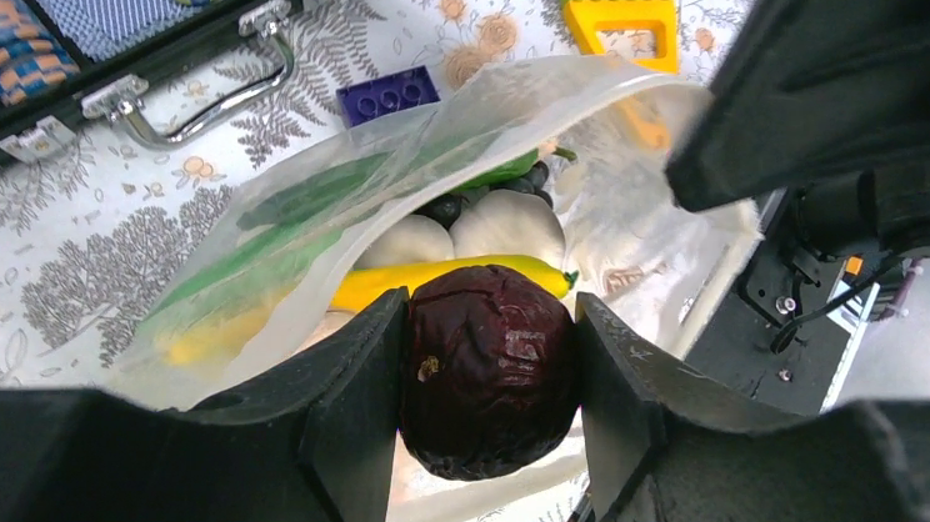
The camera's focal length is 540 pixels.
Suppose a leash fixed at the camera lets a toy go as far as the blue toy brick seen at [401, 90] at most. Could the toy get to the yellow banana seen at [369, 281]?
Yes
Would a camera move just long enough to touch the blue toy brick seen at [401, 90] be too short to touch the yellow banana?
No
